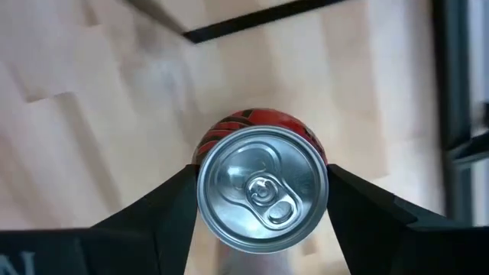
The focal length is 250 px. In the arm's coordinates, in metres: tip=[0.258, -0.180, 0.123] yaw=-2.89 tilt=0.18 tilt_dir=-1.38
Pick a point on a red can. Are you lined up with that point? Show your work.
Red can: at (262, 189)
Spot straight below the gripper: (267, 178)
Gap right in the picture: about -0.003 m
Gap up in the picture: about -0.002 m
Picture right, in the arm's axes = (cos(yaw), sin(yaw)) = (cos(-2.89), sin(-2.89)) = (-0.969, -0.249)
Picture up, in the arm's axes = (-sin(yaw), cos(yaw)) = (0.249, -0.969)
Move = gap right * picture right + gap up * picture up = -0.003 * (-0.969, -0.249) + (-0.002) * (0.249, -0.969) = (0.002, 0.003) m
Goal = tip + move = (0.258, -0.180) + (0.002, 0.003) = (0.260, -0.177) m
Length of the move = sqrt(0.002^2 + 0.003^2) = 0.004 m
Lined up (within 0.02 m)? 0.004 < 0.02, so yes
